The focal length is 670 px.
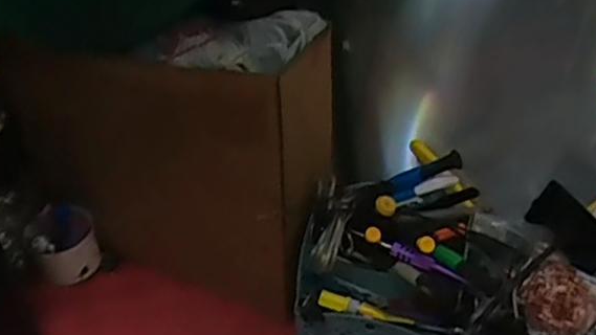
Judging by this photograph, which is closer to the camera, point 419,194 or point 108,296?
point 419,194

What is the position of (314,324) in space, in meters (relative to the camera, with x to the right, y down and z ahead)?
(0.014, 0.134, 0.578)

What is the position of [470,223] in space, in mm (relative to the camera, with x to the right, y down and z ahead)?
(141, 46, 555)

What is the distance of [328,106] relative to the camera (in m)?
0.58

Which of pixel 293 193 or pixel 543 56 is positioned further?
pixel 543 56

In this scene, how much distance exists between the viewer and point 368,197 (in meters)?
0.56

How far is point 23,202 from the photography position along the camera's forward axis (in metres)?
0.65

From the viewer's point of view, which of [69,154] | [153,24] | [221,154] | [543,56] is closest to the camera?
[153,24]

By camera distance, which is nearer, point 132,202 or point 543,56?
point 132,202

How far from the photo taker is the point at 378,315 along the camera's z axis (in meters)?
0.56

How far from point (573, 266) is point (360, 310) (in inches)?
6.84

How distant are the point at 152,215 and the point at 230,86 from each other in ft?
0.59

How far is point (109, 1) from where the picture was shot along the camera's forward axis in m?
0.44

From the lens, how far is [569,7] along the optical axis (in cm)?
58.9

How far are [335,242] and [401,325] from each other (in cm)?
8.5

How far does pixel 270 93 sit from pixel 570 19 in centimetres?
30.3

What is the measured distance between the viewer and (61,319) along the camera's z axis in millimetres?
620

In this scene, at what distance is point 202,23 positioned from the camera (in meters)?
0.50

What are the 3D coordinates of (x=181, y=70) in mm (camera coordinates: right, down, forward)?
(-87, -73, 501)

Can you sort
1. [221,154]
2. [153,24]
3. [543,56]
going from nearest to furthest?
[153,24], [221,154], [543,56]

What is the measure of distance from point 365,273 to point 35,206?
32.5cm

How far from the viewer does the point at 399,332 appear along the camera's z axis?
1.820 ft

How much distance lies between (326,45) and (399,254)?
0.602ft
